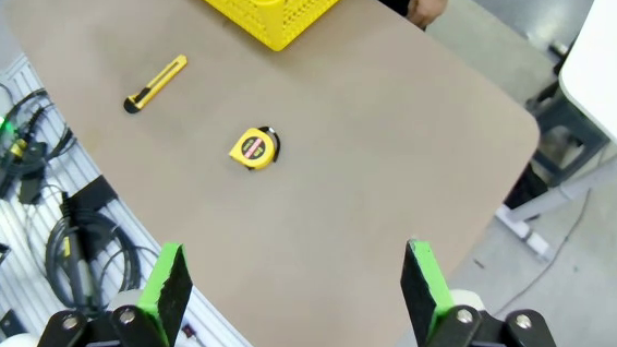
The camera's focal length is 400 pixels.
the tape measure at pixel (254, 151) depth value (mm) = 610
required jaw opening for the tape measure at pixel (254, 151) (mm) = 73
